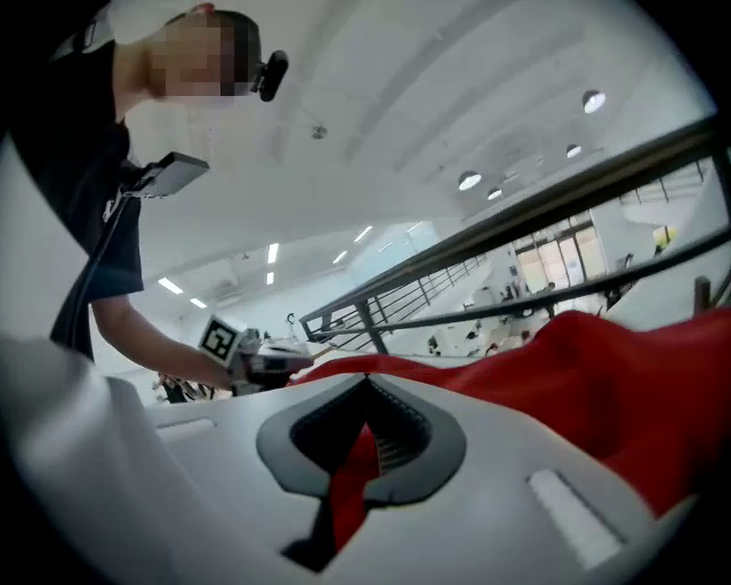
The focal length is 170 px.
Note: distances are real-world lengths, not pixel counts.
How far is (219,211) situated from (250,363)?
2.668m

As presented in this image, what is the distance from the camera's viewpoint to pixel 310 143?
7.535 ft

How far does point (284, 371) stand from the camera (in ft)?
0.864

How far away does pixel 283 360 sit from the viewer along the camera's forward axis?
0.860 ft

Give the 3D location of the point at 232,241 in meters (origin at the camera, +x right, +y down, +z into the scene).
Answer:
(-1.783, -0.631, 1.877)

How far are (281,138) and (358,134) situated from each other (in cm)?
134.3

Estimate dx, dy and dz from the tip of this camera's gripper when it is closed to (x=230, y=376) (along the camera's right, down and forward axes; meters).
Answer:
(-0.220, 0.090, 0.114)

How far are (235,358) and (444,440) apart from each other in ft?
1.002

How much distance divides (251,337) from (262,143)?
121.59 inches

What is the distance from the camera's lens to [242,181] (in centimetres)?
201.5

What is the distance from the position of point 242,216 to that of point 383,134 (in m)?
2.888

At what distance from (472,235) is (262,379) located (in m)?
0.562

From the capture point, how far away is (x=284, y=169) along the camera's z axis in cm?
247.8

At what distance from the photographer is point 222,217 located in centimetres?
181.1

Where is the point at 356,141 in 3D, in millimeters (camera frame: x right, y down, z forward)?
(-214, -2766, 2621)

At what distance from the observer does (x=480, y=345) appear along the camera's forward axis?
4.457 m

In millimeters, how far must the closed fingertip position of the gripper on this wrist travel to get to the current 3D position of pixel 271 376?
237

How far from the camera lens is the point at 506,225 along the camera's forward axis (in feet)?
1.080

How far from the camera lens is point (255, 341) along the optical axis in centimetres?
25.8

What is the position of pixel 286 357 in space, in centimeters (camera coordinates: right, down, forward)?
(-14.0, 11.4, 26.6)
